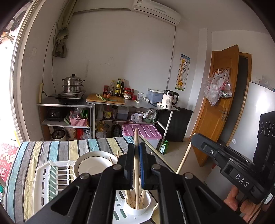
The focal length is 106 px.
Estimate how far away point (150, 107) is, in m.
1.282
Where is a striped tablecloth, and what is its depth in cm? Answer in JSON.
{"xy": [51, 148], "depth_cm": 36.6}
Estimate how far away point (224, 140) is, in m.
1.279
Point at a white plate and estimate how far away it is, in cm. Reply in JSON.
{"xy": [94, 163], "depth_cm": 30.9}
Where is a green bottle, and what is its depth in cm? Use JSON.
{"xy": [164, 147], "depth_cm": 154.2}
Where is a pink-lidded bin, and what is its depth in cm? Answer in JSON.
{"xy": [142, 131], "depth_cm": 149.4}
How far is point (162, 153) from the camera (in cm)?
157.0
